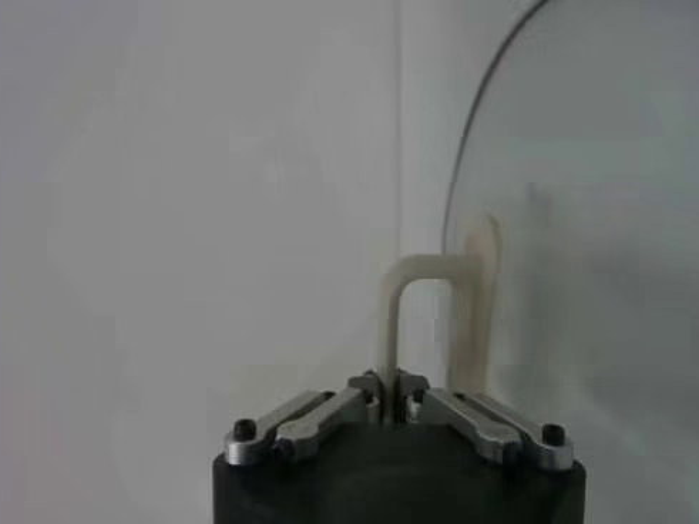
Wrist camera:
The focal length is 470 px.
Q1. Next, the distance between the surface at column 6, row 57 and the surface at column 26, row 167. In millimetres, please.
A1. around 88 millimetres

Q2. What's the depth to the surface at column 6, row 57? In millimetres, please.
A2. around 391 millimetres

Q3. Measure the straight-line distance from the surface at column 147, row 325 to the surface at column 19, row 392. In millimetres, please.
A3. around 146 millimetres

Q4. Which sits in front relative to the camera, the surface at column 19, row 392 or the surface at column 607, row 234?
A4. the surface at column 607, row 234

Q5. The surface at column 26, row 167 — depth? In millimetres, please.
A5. around 417 millimetres

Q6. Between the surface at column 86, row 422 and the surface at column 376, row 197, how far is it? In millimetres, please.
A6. around 382 millimetres

